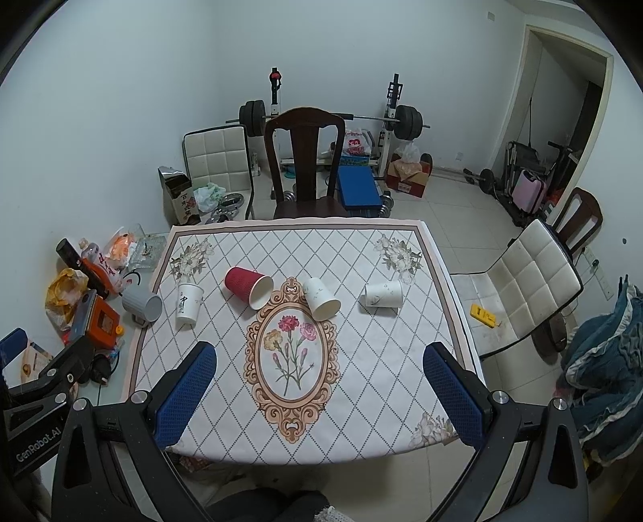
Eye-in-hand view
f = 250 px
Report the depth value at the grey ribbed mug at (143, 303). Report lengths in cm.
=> 52.3 centimetres
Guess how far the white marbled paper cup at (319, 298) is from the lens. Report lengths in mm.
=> 566 millimetres
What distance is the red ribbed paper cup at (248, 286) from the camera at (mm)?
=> 566 millimetres
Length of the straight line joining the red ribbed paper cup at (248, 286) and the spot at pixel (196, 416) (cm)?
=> 33.7 centimetres
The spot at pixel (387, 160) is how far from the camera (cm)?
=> 218.7 centimetres
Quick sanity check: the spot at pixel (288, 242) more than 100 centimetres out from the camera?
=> no
